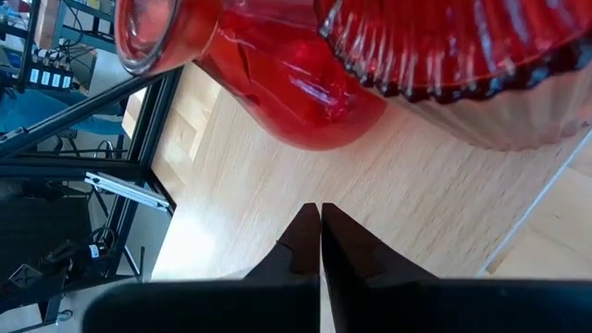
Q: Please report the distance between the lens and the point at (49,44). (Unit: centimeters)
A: I'd say 140.4 cm.
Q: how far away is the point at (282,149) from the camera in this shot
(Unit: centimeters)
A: The point at (282,149) sits about 18.9 cm away.
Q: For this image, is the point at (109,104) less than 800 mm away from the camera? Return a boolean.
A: True
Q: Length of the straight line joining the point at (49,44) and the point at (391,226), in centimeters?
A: It's about 184.0 cm.
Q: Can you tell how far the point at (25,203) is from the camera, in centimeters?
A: The point at (25,203) sits about 238.9 cm away.
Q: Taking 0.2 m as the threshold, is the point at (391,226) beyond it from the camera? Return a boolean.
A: False
